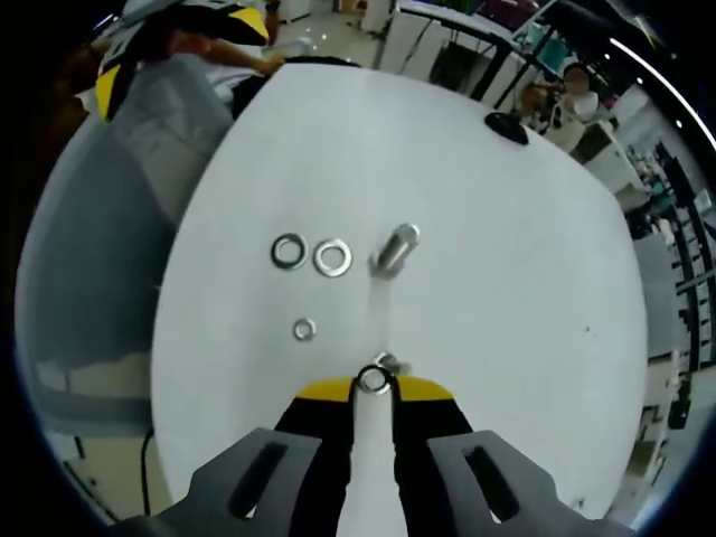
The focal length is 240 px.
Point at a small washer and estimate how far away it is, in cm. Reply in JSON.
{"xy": [333, 243], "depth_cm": 22.0}
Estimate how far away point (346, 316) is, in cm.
20.2
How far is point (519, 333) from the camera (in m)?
0.228
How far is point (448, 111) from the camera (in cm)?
33.6
